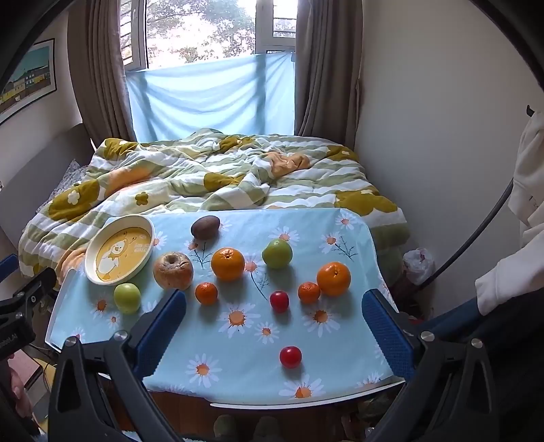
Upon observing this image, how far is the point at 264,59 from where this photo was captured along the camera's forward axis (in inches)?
44.06

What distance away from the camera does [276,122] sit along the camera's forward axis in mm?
1495

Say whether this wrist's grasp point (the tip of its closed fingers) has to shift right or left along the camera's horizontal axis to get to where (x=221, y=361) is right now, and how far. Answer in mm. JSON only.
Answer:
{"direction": "left", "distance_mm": 76}

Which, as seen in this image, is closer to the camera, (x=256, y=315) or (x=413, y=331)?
(x=413, y=331)

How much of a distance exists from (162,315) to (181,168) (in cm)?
103.3

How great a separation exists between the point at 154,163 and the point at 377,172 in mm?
1242

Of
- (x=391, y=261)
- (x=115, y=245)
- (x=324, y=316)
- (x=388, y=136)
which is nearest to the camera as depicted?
(x=324, y=316)

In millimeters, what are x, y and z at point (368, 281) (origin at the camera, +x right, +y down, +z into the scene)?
(179, 91, 352)

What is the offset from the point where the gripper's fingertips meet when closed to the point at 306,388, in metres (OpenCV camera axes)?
(0.047, 0.183, 0.102)

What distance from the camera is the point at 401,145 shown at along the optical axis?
2.680 feet

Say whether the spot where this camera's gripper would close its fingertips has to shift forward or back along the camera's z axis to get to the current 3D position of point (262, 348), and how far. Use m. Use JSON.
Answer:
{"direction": "forward", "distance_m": 0.150}

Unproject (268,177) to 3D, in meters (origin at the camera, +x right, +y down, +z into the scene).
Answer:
(-0.019, -0.245, 0.916)

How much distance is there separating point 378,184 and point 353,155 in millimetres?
228

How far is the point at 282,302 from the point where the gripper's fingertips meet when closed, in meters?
0.199

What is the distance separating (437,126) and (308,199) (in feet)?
2.076

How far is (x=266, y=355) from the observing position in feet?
0.889

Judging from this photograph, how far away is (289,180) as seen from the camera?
3.111ft

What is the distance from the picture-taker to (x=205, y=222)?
0.417m

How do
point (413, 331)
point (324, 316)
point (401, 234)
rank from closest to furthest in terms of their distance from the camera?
point (413, 331), point (324, 316), point (401, 234)

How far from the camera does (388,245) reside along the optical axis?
605mm

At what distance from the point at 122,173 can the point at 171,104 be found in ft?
2.757

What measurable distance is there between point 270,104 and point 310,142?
1.683 feet

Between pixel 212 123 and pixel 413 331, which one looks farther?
pixel 212 123

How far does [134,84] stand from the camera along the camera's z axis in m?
1.052

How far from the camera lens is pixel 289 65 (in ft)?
3.805

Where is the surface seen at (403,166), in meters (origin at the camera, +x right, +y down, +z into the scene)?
(0.638, -0.321, 0.834)

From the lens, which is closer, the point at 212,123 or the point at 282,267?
the point at 282,267
